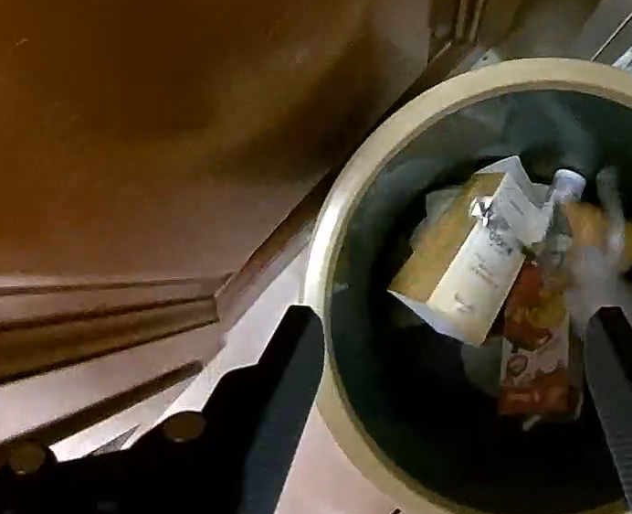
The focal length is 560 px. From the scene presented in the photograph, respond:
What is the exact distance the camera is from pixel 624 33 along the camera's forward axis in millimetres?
275

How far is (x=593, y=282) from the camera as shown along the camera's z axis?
316 millimetres

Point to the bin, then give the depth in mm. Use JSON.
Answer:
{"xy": [357, 436], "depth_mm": 235}

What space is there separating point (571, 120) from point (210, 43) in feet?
0.730

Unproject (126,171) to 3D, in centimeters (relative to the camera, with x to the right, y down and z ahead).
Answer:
(-5.4, -2.2, 15.1)

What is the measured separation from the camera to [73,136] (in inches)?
4.70

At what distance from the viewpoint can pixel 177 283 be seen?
10.25 inches

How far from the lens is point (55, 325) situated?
7.14 inches

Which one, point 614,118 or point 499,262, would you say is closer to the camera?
point 614,118

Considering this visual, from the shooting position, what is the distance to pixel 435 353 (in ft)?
1.280

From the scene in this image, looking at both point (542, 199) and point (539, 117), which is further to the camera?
point (542, 199)

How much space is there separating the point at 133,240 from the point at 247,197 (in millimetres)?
69

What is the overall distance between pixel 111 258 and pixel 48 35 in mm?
107

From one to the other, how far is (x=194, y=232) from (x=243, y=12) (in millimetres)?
117

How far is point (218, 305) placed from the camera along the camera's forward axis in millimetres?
341

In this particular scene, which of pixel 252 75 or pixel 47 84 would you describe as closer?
pixel 47 84

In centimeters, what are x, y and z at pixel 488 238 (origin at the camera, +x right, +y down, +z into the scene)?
(10.7, -1.1, 33.9)

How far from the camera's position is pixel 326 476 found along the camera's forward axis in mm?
494
